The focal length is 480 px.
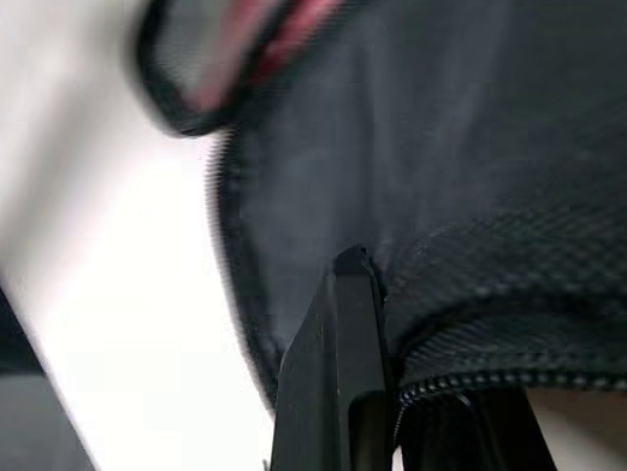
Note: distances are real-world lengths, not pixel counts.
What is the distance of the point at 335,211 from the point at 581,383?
65 mm

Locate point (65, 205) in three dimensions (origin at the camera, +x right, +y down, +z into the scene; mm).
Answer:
(-139, -17, 269)

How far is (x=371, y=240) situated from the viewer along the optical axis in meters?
0.104

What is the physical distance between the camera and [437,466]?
63mm

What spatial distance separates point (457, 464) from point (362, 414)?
0.016 metres

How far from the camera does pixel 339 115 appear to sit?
0.393ft

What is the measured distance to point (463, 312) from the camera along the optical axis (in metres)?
0.067

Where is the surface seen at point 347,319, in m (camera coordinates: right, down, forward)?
(0.005, 0.012, 0.070)

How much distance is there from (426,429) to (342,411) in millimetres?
14

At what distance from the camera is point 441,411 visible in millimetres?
65

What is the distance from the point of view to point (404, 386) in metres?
0.066

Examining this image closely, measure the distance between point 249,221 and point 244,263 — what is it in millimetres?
12

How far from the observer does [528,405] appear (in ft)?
0.211

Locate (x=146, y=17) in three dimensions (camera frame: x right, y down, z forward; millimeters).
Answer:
(-84, -109, 235)

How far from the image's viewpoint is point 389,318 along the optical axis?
7.3cm

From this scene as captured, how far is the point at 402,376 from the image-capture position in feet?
0.220
